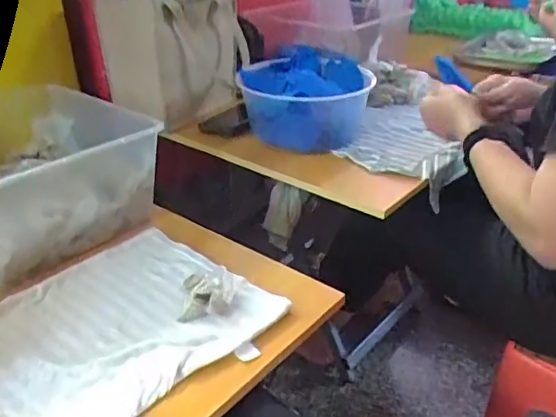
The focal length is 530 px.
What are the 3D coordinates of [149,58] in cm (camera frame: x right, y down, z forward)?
(-21.3, -25.0, 89.5)

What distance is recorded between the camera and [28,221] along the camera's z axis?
63.1cm

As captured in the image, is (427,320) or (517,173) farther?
(427,320)

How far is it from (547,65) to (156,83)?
1.07 m

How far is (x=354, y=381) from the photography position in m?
1.14

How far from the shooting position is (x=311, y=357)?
114.6cm

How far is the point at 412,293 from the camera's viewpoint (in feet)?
3.75

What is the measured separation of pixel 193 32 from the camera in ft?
3.12

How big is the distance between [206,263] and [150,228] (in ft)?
0.34

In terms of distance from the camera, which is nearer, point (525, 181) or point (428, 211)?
point (525, 181)

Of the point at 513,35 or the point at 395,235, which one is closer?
the point at 395,235

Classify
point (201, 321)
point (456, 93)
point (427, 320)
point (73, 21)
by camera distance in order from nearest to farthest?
point (201, 321) < point (456, 93) < point (73, 21) < point (427, 320)

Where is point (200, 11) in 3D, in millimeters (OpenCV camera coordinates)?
(-136, -347, 942)

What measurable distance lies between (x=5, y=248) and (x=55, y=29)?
0.50m

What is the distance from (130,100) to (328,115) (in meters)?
0.36

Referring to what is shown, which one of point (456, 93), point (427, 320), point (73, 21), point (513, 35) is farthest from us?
point (513, 35)

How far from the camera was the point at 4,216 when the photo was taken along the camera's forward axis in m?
0.60

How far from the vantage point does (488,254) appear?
1.02 meters

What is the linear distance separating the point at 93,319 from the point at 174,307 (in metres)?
0.09

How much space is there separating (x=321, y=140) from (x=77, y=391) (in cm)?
51.8

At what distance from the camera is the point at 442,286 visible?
1.12m

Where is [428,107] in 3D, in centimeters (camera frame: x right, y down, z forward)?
(23.7, -15.8, 82.3)

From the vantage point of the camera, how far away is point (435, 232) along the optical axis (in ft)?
3.27
